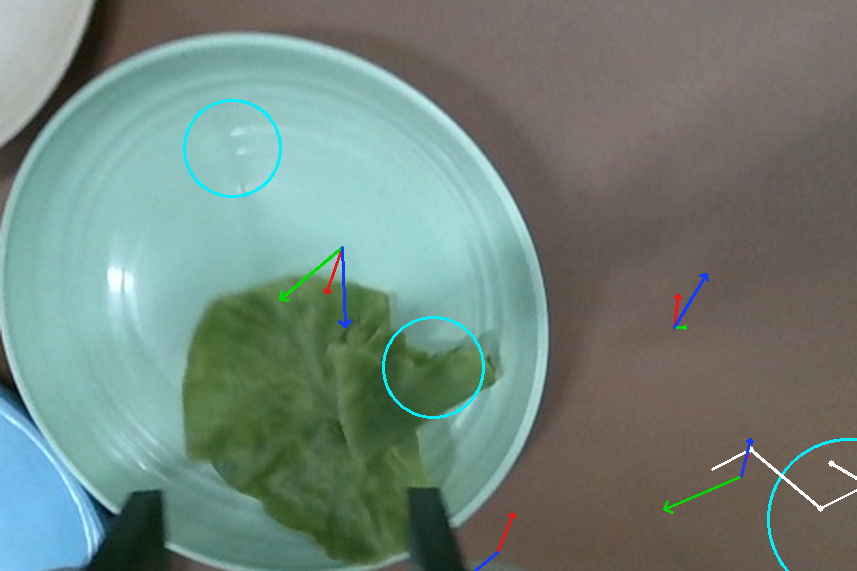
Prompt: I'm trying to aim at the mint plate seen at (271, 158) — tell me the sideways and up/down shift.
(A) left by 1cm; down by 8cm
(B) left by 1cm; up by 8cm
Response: (B) left by 1cm; up by 8cm

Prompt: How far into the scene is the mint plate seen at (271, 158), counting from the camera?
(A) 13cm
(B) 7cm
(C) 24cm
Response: (C) 24cm

